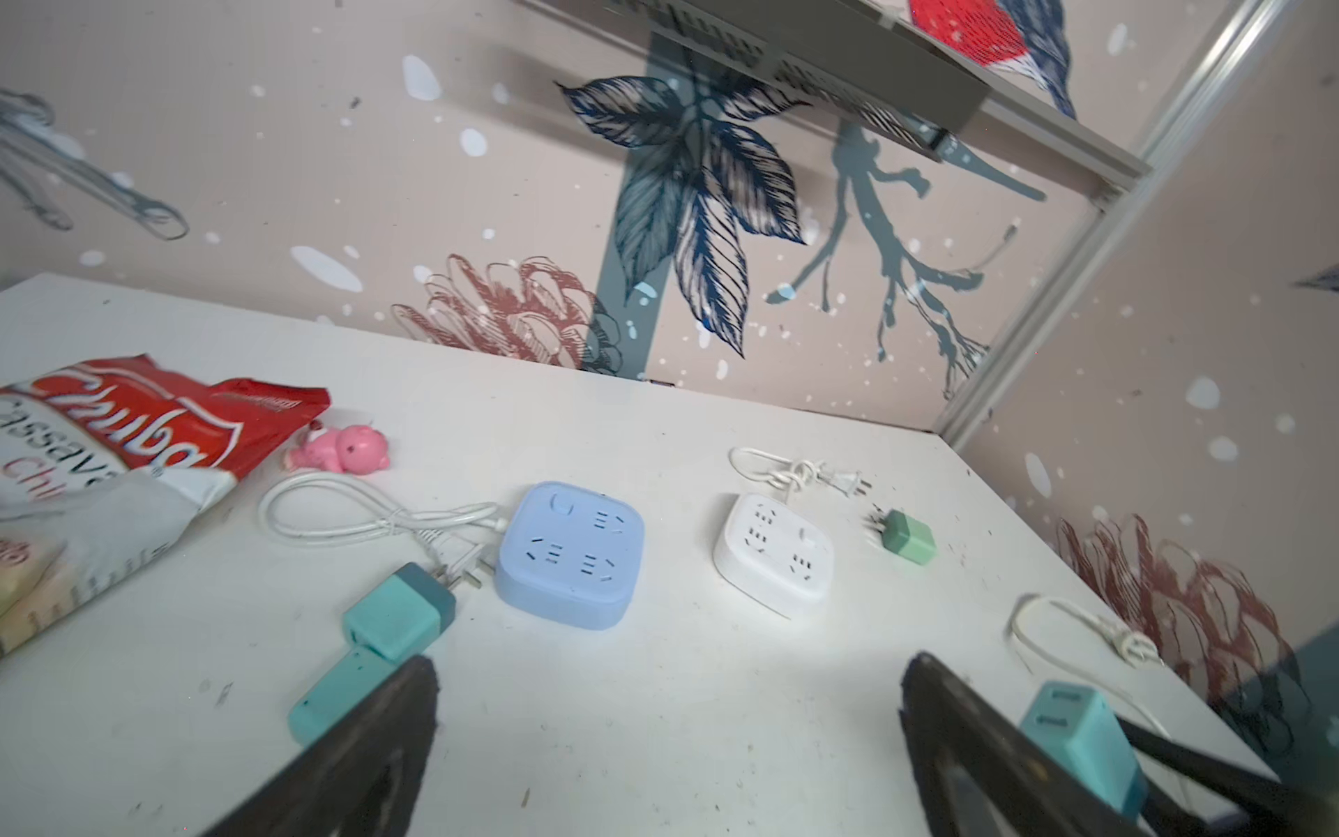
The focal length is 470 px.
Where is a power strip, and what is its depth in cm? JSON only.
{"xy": [774, 553], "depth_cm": 40.2}
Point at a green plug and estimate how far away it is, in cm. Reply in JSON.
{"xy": [909, 538], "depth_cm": 49.3}
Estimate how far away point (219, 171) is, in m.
0.432
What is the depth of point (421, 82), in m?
0.437
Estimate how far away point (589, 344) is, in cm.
61.1
